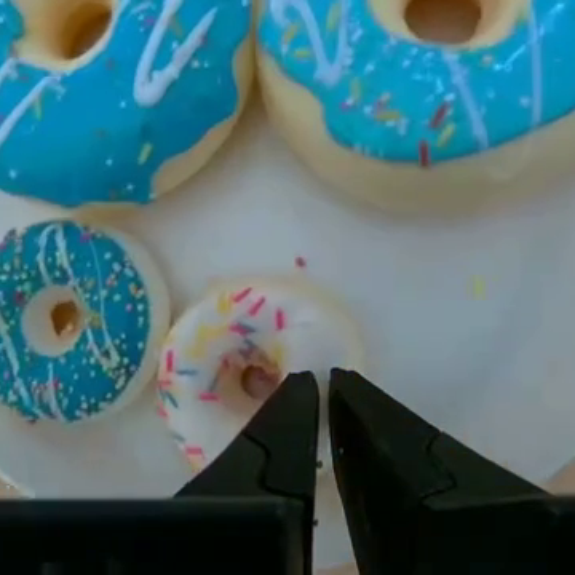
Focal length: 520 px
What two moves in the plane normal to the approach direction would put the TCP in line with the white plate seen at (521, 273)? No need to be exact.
right: 5 cm, then up: 2 cm
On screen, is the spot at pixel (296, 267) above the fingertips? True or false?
true
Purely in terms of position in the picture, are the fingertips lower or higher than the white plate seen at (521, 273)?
lower
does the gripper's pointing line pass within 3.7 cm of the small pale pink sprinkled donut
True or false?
true
